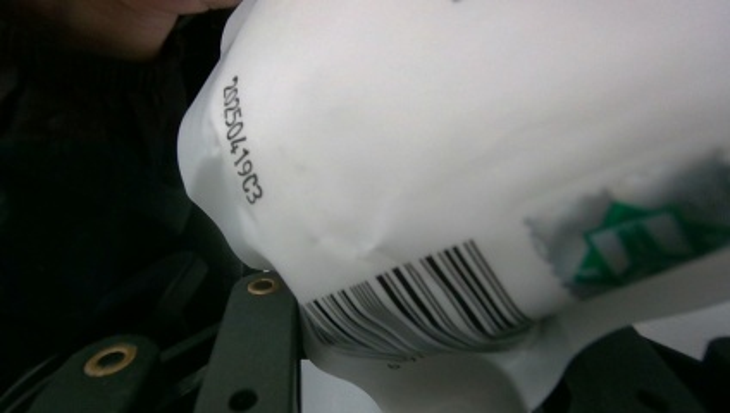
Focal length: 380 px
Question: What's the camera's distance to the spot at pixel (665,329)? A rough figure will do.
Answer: 5 inches

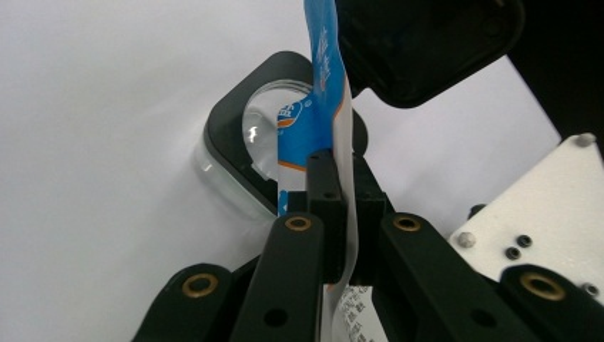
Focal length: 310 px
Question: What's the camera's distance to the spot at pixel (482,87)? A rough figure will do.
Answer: 14 inches

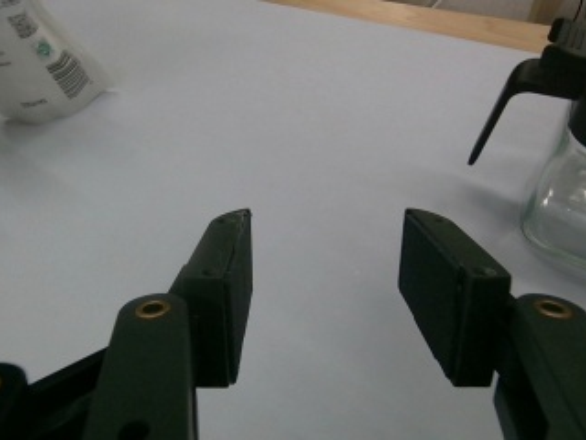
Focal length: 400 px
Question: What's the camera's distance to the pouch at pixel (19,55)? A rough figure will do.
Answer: 11 inches

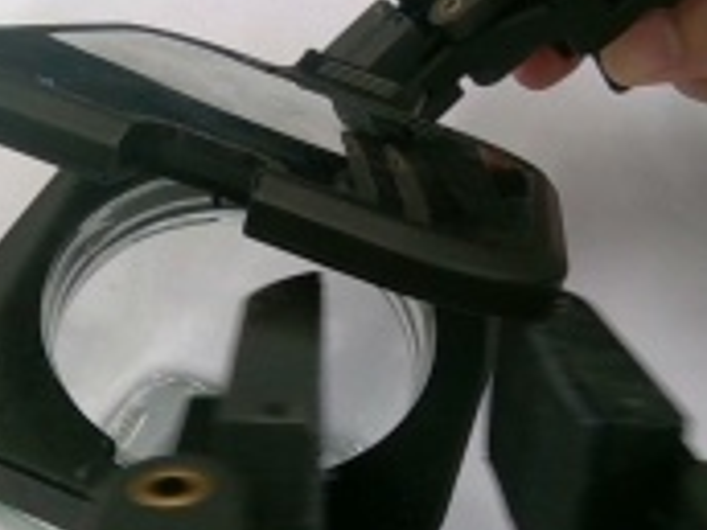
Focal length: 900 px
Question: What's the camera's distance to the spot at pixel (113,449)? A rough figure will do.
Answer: 4 inches

